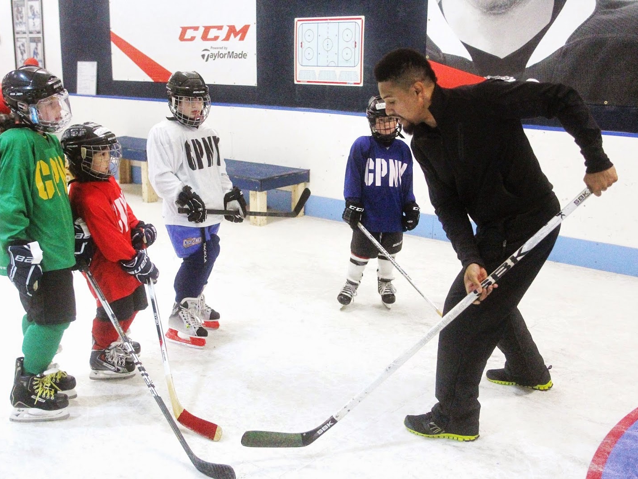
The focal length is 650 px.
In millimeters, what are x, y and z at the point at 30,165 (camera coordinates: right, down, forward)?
(-930, -238, 2078)

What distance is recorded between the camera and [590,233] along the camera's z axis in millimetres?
4050

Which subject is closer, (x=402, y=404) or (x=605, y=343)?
(x=402, y=404)

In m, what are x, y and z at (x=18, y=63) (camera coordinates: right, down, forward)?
(-3.63, -2.13, 7.79)

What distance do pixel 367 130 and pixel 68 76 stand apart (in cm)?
409

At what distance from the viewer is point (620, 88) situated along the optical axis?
153 inches

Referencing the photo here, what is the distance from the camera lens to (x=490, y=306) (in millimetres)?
2031

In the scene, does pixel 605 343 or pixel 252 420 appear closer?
pixel 252 420

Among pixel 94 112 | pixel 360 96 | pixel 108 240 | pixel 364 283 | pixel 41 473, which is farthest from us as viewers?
pixel 94 112

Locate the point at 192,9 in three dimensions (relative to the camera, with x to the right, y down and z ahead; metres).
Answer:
(-1.16, -2.11, 5.93)

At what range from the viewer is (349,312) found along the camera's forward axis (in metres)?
3.31

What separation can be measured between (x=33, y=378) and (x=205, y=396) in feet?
1.99

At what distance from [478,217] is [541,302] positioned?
159 cm

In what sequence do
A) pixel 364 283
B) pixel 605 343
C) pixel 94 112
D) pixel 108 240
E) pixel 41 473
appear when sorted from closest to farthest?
pixel 41 473 → pixel 108 240 → pixel 605 343 → pixel 364 283 → pixel 94 112

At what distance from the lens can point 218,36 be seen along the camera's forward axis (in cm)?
580

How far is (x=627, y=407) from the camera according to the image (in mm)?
2367

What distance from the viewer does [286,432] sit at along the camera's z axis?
2.13 metres

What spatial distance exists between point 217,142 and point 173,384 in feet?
3.70

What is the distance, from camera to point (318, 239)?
4.71 m

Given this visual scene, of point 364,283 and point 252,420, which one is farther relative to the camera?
point 364,283

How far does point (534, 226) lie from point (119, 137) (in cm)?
534

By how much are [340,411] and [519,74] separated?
2.98 m

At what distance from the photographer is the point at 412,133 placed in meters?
2.00
